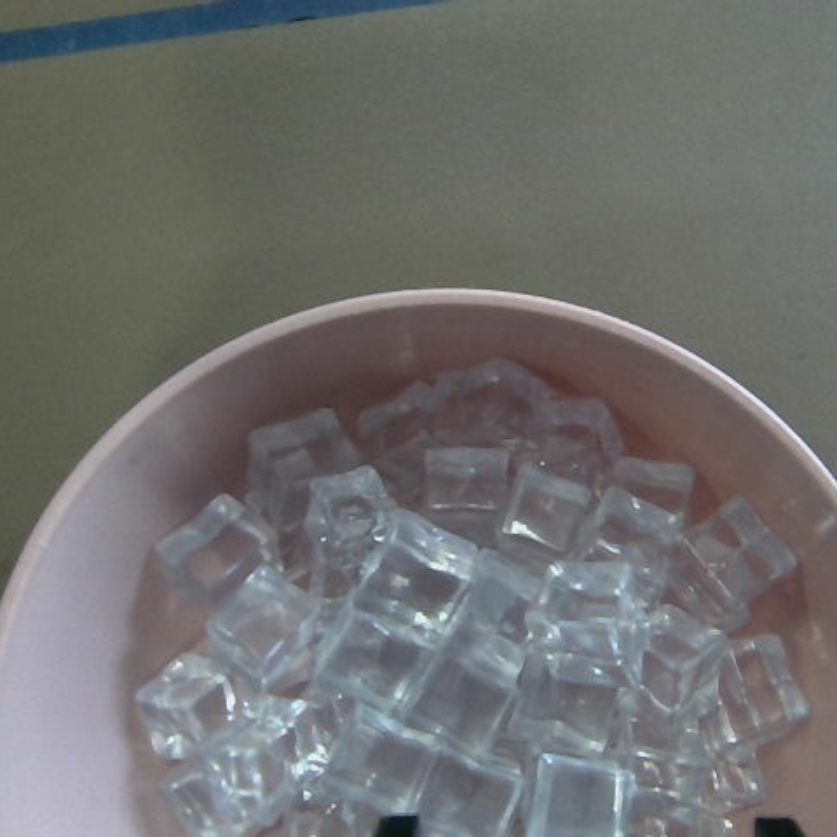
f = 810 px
Before the grasp: does the ice located at column 225, row 541 fit within a 1 centimeter grip aperture? no
Camera-to-pink bowl range in cm? 19.5
Tell me how far into the scene the ice located at column 225, row 541 sits, measured from the camera. In cm, please. 21.5
